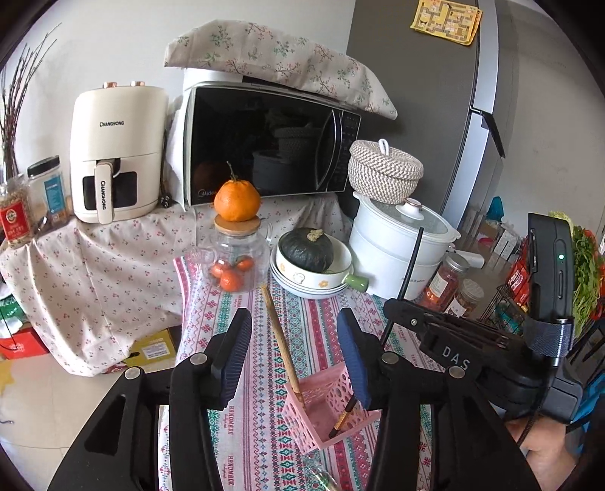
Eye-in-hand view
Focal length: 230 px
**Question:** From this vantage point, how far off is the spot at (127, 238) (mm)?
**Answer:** 419 mm.

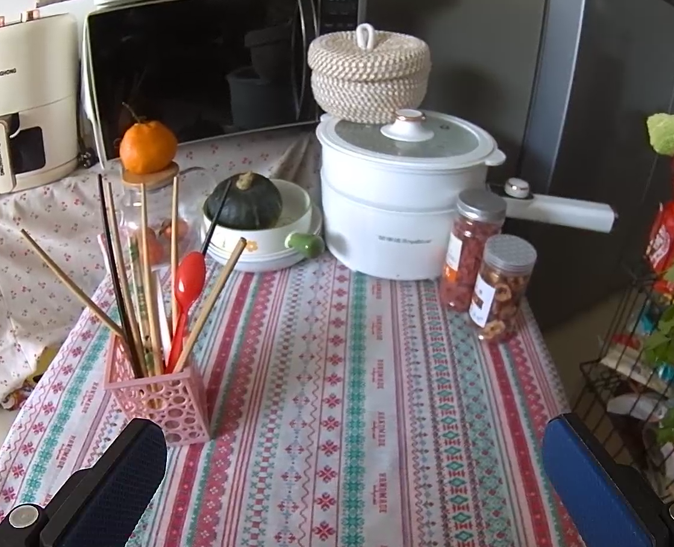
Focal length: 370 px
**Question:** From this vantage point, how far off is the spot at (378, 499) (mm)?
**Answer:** 351 mm.

